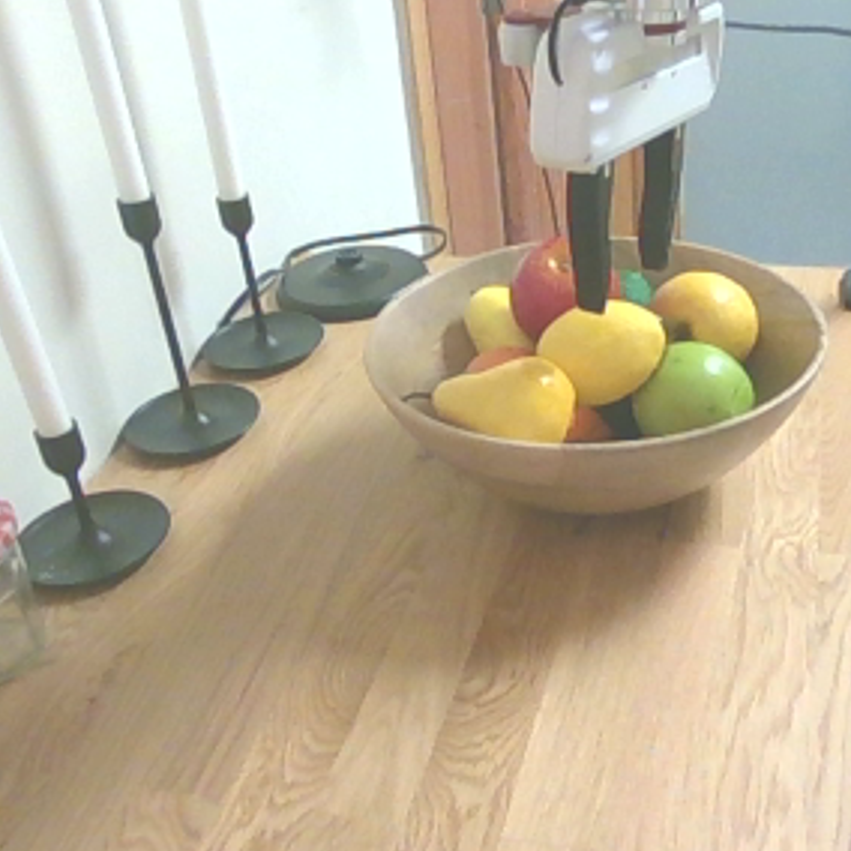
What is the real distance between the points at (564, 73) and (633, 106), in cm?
6.8
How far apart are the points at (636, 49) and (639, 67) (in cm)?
1.6
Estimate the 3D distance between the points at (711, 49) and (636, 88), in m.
0.11
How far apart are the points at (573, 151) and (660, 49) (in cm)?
11.3
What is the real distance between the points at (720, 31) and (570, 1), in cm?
17.7
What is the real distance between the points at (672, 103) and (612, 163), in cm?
7.3
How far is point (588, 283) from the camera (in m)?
0.72
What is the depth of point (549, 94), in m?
0.63
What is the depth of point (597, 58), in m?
0.63
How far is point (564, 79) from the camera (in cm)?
62.8
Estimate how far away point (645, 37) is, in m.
0.67
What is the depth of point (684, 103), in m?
0.75
